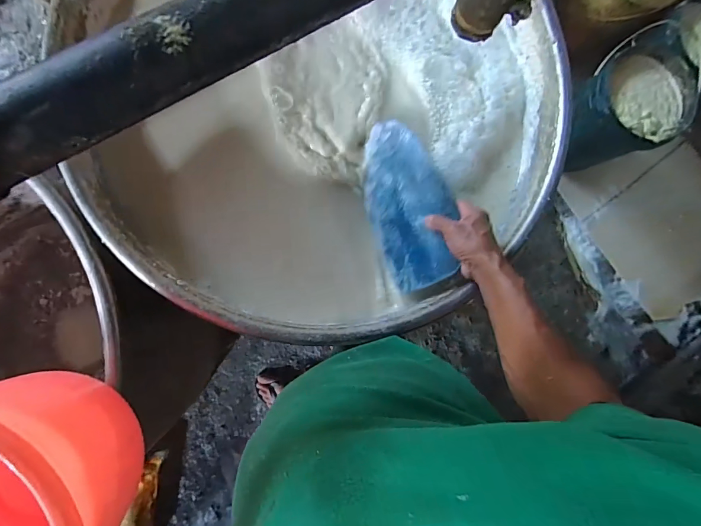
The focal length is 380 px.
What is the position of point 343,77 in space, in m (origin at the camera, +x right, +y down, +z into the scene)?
(-0.014, -0.350, 0.716)

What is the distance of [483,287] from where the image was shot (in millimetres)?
533

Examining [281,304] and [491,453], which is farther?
[281,304]

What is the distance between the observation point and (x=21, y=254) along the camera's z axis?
49.28 inches

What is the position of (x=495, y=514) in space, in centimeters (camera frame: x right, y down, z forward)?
(7.7, 13.4, 20.7)

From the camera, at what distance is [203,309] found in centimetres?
54.1

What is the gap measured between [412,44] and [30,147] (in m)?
0.697

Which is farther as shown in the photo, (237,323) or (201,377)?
(201,377)

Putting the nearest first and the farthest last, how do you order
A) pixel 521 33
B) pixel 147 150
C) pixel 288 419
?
pixel 288 419 → pixel 147 150 → pixel 521 33

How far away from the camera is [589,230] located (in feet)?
5.236

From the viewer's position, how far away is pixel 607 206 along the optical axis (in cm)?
162.7

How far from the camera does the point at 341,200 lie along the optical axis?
69.6 centimetres

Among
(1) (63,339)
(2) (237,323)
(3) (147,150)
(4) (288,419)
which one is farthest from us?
(1) (63,339)

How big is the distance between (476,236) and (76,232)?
0.571m

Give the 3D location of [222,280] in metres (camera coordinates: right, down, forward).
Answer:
(-0.222, 0.030, 0.651)

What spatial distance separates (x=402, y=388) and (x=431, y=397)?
0.109ft

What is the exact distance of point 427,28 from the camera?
0.734 metres

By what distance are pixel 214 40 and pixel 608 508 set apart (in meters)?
0.317

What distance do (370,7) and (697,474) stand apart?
0.800 m

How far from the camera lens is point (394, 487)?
0.256m

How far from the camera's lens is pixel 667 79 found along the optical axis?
134.9 cm

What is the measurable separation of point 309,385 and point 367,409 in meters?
0.095

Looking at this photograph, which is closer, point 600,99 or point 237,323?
point 237,323
